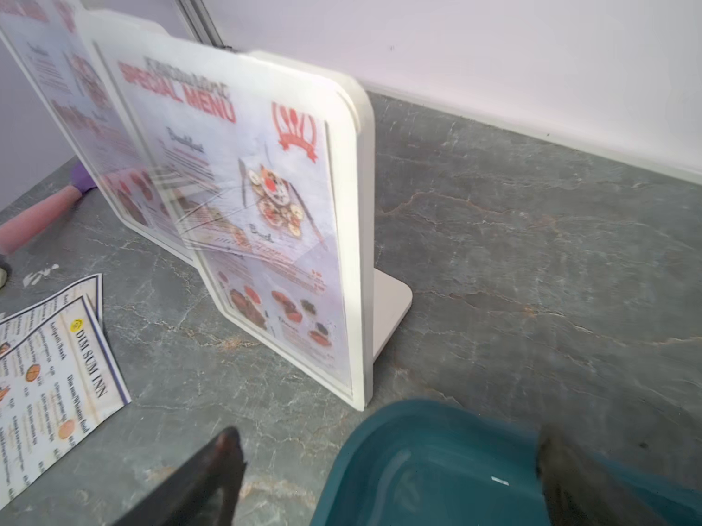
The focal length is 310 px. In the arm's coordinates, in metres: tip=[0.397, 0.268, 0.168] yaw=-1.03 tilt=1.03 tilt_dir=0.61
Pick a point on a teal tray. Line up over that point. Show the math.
Teal tray: at (433, 485)
Going straight down, the gripper lands at: (414, 467)
Offset right in the picture ≈ 0.013 m
Offset up in the picture ≈ -0.010 m
Picture right, in the arm's axes = (cos(yaw), sin(yaw)) = (cos(-1.03), sin(-1.03)) = (0.515, -0.857)
Picture up, in the arm's axes = (-sin(yaw), cos(yaw)) = (0.857, 0.515)
Move = offset right · picture right + offset up · picture up = 0.013 · (0.515, -0.857) + (-0.010) · (0.857, 0.515) = (-0.002, -0.016) m
New position = tip + move = (0.397, 0.268) + (-0.002, -0.016) = (0.395, 0.252) m
Length of the move = √((-0.002)² + (-0.016)²) = 0.016 m
Lined up already (within 0.02 m)? 0.016 < 0.02, so yes
